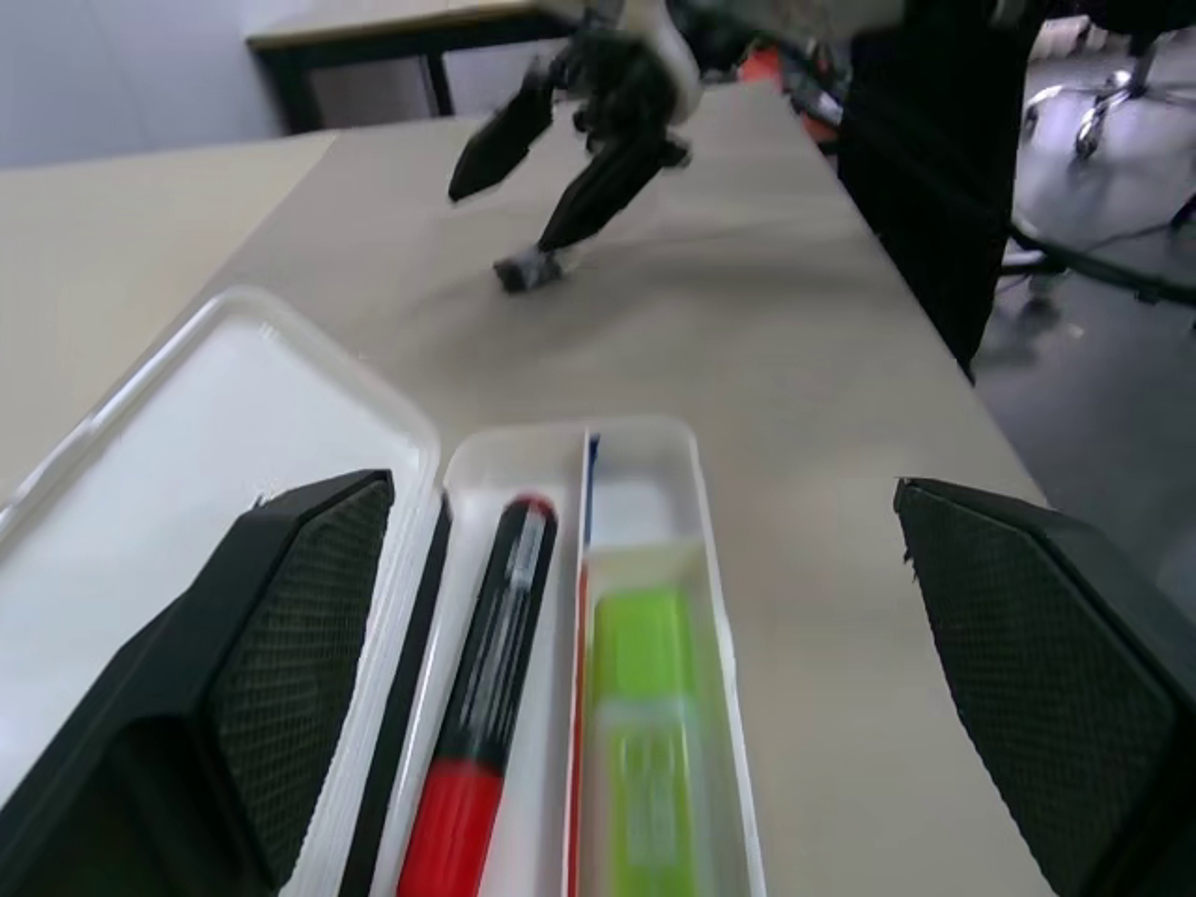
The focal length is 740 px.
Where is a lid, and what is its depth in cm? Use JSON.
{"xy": [641, 626], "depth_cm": 20.8}
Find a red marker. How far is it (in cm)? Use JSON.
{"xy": [462, 789], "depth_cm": 17.8}
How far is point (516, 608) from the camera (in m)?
0.220
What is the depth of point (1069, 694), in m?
0.066
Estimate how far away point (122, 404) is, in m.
0.183
